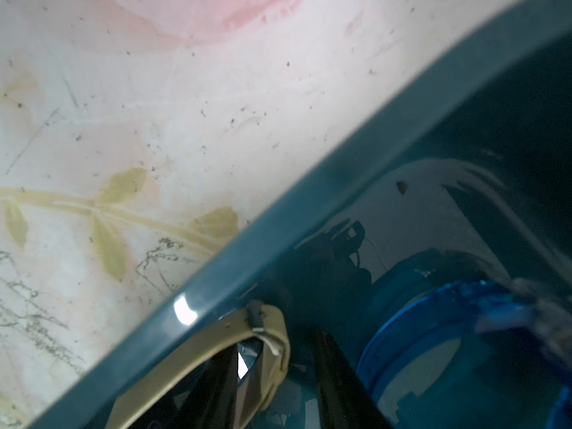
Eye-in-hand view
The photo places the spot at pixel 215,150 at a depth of 98 millimetres.
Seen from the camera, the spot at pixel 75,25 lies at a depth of 96 millimetres.
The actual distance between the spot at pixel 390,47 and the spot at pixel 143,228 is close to 120 millimetres.
